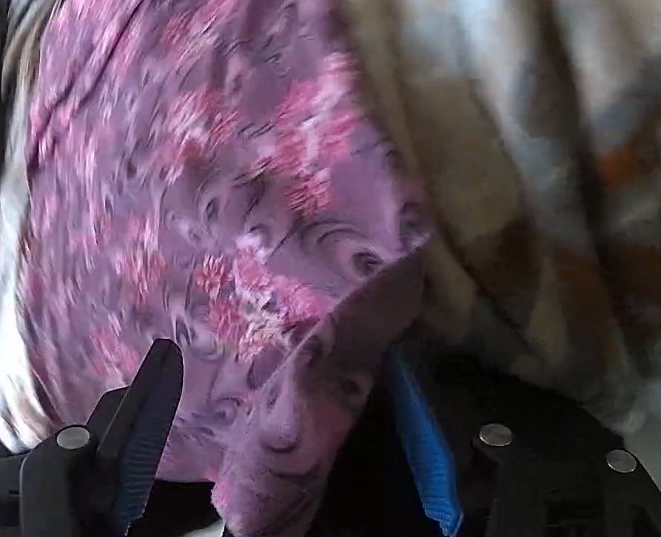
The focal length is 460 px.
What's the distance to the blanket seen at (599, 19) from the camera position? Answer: 4.1in.
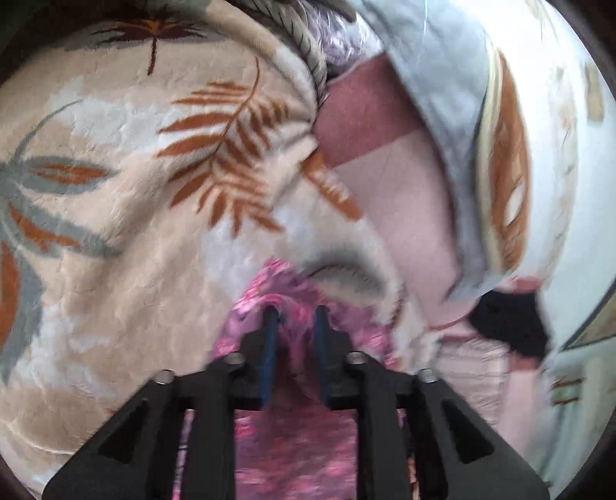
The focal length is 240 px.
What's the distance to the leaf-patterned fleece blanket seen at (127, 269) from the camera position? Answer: 3.7in.
